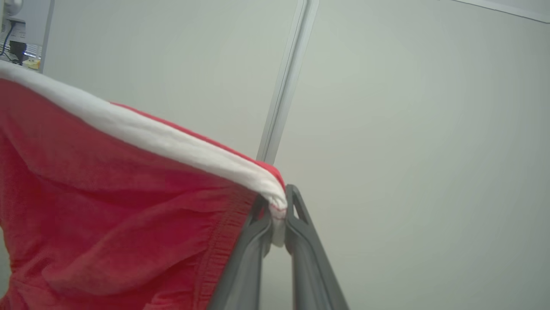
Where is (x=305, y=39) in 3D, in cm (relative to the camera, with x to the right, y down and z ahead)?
(9.4, -39.6, 62.4)

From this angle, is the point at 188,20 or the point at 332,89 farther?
the point at 188,20

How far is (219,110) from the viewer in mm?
714

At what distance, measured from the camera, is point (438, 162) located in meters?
0.593

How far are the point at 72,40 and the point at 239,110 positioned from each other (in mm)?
747

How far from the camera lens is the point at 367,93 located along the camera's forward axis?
2.000ft

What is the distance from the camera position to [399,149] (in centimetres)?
61.0

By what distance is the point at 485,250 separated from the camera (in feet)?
1.928

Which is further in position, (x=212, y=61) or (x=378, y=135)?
(x=212, y=61)

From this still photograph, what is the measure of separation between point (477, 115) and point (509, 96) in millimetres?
94

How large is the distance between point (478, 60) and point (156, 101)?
39.13 inches

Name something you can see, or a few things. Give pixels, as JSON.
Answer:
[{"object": "shorts", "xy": [111, 198]}]

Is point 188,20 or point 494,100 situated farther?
point 188,20

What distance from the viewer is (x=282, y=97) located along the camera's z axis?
66.4 cm

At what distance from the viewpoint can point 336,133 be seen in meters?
0.639

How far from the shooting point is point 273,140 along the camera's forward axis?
679 mm

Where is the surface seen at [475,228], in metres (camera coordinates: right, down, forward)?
(0.583, 0.162, 0.589)

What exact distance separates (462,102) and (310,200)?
0.504 m
